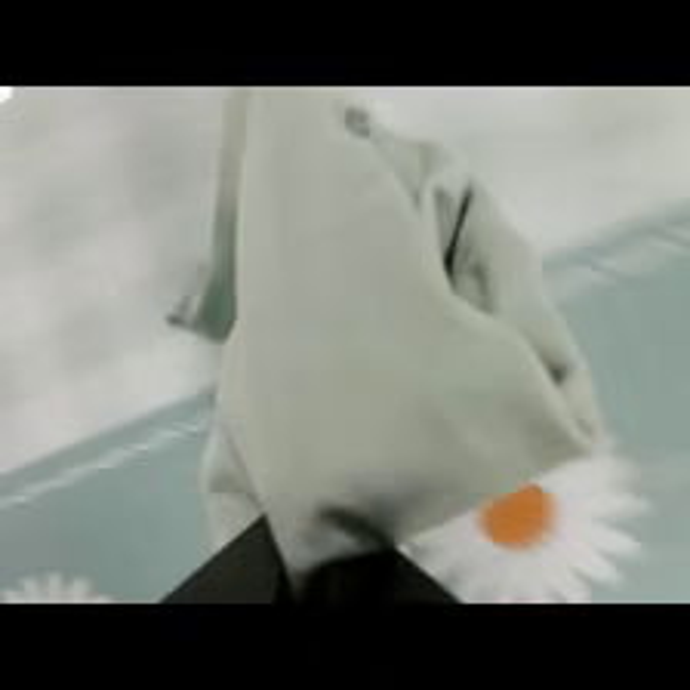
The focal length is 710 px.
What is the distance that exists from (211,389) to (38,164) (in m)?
0.186

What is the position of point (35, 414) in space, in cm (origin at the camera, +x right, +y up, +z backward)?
(-17.5, -2.0, -46.8)

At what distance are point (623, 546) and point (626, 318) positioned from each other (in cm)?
11.7

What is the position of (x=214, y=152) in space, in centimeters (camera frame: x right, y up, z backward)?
(-5.0, 13.7, -41.7)

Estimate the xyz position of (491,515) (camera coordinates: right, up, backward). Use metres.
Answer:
(0.104, -0.072, -0.384)

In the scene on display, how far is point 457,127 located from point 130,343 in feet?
0.752

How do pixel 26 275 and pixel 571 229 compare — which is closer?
pixel 571 229

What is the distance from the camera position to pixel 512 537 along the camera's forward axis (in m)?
0.382

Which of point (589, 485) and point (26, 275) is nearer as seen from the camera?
point (589, 485)

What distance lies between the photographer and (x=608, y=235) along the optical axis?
35.3 cm

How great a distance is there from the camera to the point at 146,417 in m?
0.444

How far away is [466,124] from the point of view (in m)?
0.372

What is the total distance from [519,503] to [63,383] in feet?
0.954

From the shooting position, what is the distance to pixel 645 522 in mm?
360

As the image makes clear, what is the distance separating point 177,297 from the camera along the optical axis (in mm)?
430

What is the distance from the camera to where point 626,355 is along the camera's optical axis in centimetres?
35.4

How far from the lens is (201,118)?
41.9 centimetres

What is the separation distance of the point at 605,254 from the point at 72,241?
0.313 m

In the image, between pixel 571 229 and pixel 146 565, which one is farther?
pixel 146 565

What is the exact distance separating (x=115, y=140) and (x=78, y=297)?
0.329 feet

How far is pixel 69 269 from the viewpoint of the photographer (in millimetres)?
451
